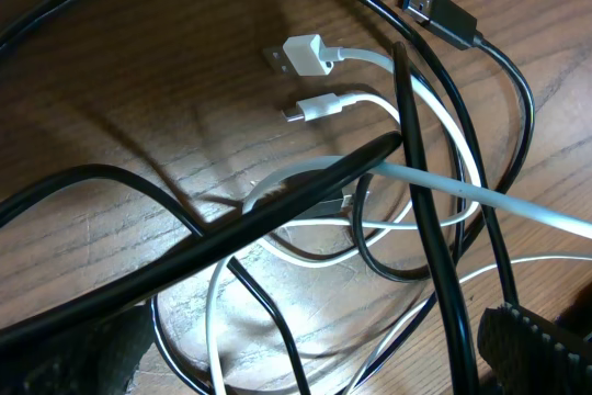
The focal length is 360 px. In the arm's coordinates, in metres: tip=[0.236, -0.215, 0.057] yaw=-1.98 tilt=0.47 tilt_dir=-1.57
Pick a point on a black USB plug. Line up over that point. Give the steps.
Black USB plug: at (441, 15)
Spot straight below the gripper: (251, 237)
Gap right in the picture ≈ 0.083 m
Gap up in the picture ≈ 0.093 m
Picture right, in the arm's axes = (cos(yaw), sin(yaw)) = (cos(-1.98), sin(-1.98)) = (-0.398, -0.917)
Picture up, in the arm's axes = (-sin(yaw), cos(yaw)) = (0.917, -0.398)
Move = gap right × picture right + gap up × picture up = 0.083 × (-0.398, -0.917) + 0.093 × (0.917, -0.398) = (0.052, -0.113) m
New position = tip + move = (0.236, -0.215) + (0.052, -0.113) = (0.288, -0.328) m
Length of the move = √(0.052² + (-0.113)²) = 0.124 m
Lined up before the move (within 0.02 m)? 0.124 ≥ 0.02, so no
